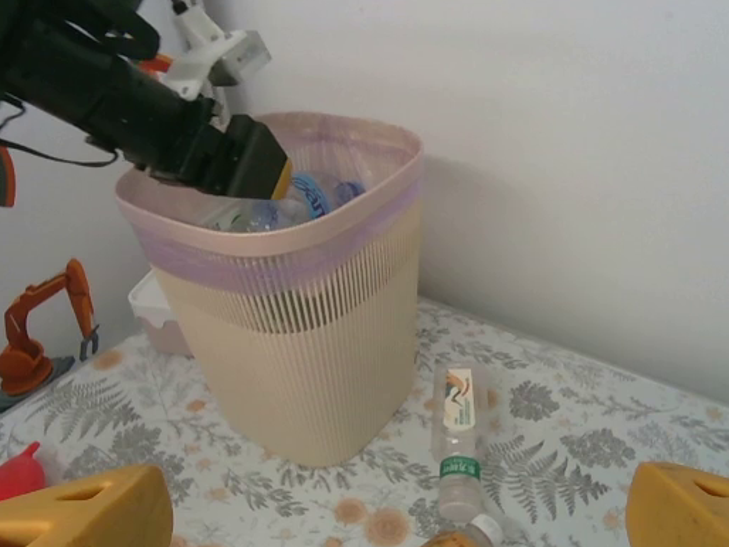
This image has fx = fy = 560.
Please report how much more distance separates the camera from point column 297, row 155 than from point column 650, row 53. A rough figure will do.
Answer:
about 119 millimetres
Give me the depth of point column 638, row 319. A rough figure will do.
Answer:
about 682 millimetres
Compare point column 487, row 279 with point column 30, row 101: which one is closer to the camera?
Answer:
point column 30, row 101
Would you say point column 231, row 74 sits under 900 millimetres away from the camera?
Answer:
yes
